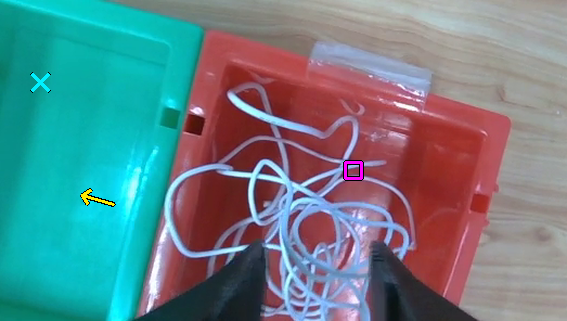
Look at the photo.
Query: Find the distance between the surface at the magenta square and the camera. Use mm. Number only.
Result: 246
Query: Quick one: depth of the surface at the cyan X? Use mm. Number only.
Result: 256
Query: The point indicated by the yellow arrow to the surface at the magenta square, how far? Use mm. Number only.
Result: 144
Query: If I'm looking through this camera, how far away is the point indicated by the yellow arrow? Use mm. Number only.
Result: 258
